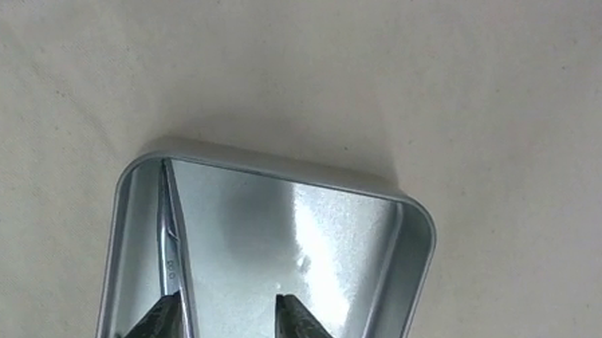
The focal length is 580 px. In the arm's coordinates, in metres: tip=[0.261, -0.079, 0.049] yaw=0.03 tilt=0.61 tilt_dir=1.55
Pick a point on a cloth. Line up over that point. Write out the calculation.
Cloth: pixel (539, 65)
Going straight down, the gripper lands at: (225, 260)
Offset right in the image ~ 0.093 m
Offset up in the image ~ 0.061 m
Image right, in the arm's axes = (cos(yaw), sin(yaw)) = (cos(0.03), sin(0.03)) = (1.000, 0.030)
Image up, in the arm's axes = (-sin(yaw), cos(yaw)) = (-0.030, 1.000)
Move = offset right * image right + offset up * image up = 0.093 * (1.000, 0.030) + 0.061 * (-0.030, 1.000) = (0.091, 0.064) m
Goal = tip + move = (0.261, -0.079) + (0.091, 0.064) = (0.352, -0.015) m
Length of the move = sqrt(0.091**2 + 0.064**2) = 0.111 m
Lined up before moving (within 0.02 m)? 0.111 >= 0.02, so no
